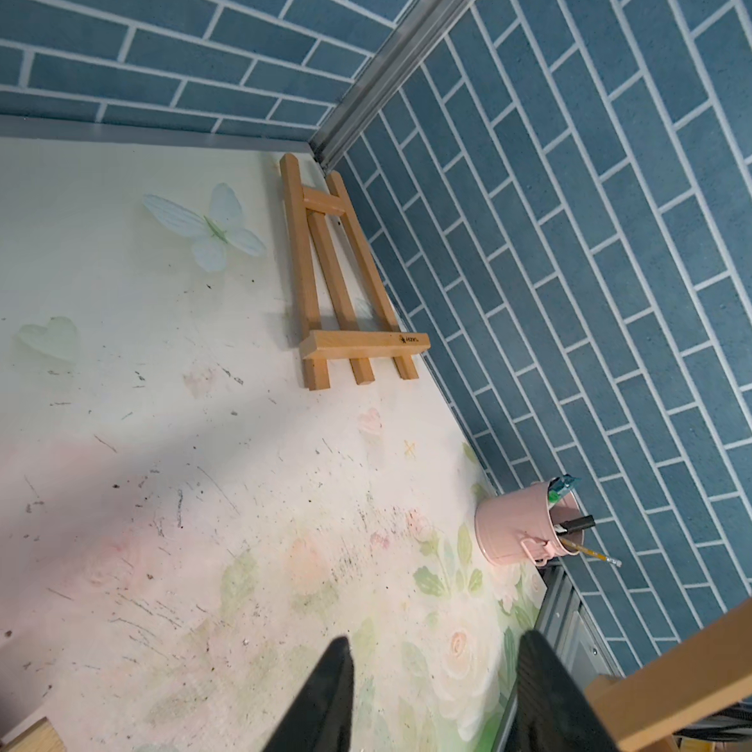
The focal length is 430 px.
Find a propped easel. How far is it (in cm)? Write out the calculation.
Pixel: (311, 205)
Opposite edges: (347, 192), (368, 382)
Size in the image = √((368 − 347)² + (382 − 192)²) = 191 px
Actual size ≈ 25.0 cm
Distance = focal length × actual size / size in the image = 430 × 25.0 / 191 = 56.3 cm
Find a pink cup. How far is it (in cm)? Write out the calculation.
Pixel: (516, 536)
Opposite edges: (479, 545), (580, 511)
Size in the image = √((580 − 479)² + (545 − 511)²) = 107 px
Actual size ≈ 15.7 cm
Distance = focal length × actual size / size in the image = 430 × 15.7 / 107 = 63.1 cm
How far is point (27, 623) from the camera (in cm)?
25.9
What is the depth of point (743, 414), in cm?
54.4
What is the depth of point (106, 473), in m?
0.313
